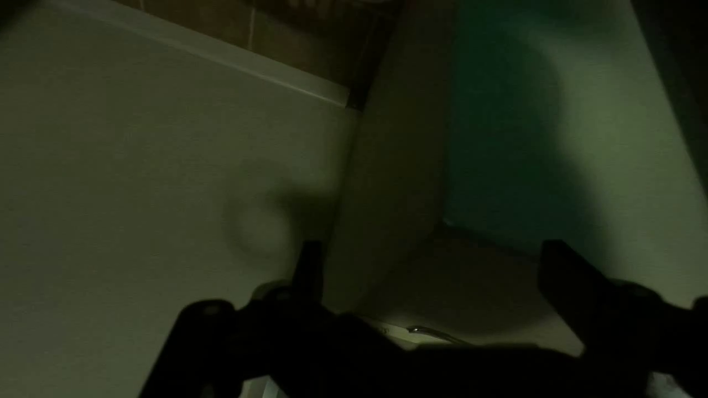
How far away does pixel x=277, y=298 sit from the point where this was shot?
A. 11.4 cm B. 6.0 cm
A.
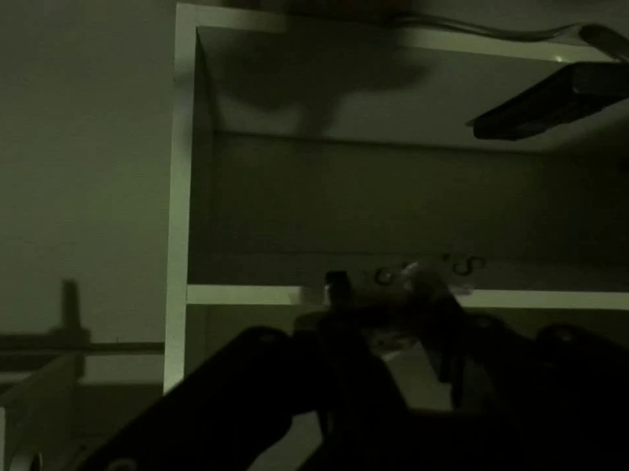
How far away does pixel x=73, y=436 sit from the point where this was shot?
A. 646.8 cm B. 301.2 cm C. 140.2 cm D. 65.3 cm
D.
